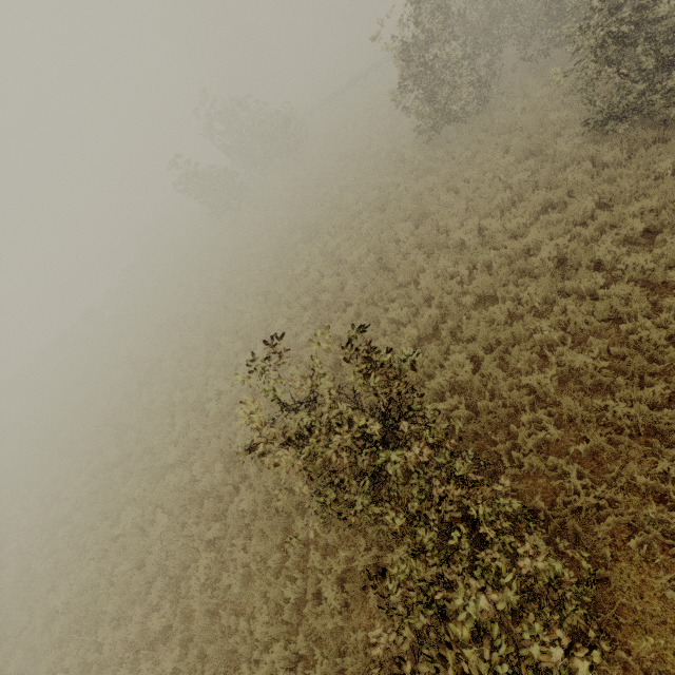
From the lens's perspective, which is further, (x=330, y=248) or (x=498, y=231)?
(x=330, y=248)

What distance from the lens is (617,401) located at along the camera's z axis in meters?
5.96

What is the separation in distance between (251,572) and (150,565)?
3444mm

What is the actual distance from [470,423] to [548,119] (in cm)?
1122

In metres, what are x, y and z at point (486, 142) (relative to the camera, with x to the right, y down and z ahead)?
(5.87, -7.66, 13.28)

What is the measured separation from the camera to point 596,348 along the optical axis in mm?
6328

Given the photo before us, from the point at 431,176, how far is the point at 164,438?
49.9 ft

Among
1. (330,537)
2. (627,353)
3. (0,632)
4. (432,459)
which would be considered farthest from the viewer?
(0,632)

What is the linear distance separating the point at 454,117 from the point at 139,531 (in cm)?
1827

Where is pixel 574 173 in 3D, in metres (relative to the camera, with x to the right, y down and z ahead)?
(6.70, -4.64, 9.55)

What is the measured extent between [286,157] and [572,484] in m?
30.5

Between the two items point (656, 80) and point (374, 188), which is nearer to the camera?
point (656, 80)

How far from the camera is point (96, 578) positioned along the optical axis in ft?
34.8

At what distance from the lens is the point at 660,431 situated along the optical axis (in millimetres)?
5445

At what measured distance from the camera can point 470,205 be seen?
11609 millimetres

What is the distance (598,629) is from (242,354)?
12.2 meters

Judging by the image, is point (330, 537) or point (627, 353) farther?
point (330, 537)

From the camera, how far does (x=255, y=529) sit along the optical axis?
848 cm

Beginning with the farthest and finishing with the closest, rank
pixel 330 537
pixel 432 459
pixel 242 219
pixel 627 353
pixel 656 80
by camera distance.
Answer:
1. pixel 242 219
2. pixel 656 80
3. pixel 330 537
4. pixel 627 353
5. pixel 432 459

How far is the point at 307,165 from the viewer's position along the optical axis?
24766mm

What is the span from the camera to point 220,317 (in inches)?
674

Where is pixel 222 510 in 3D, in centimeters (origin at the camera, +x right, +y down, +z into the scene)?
(-326, 490, 954)

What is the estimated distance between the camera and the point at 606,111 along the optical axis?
8.26 meters
